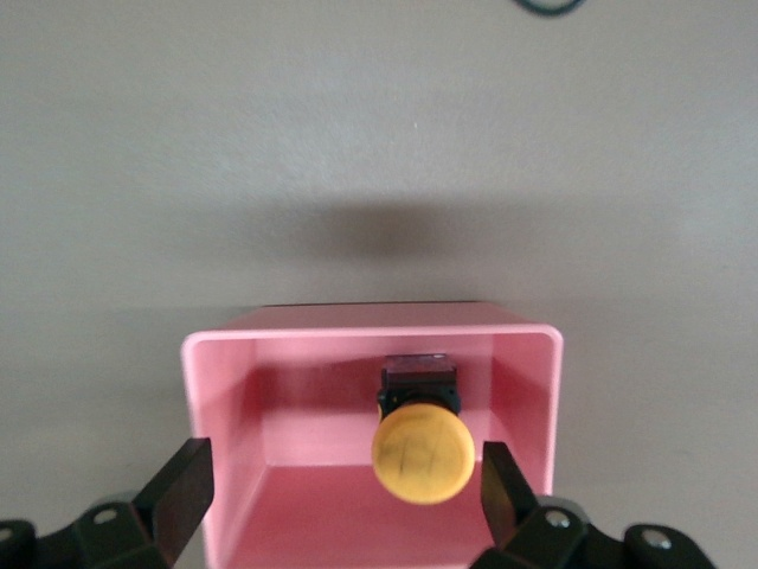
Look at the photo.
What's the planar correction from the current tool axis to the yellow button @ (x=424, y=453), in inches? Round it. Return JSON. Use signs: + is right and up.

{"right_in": 1, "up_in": 0}

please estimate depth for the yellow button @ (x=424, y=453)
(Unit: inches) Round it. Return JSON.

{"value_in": 7}

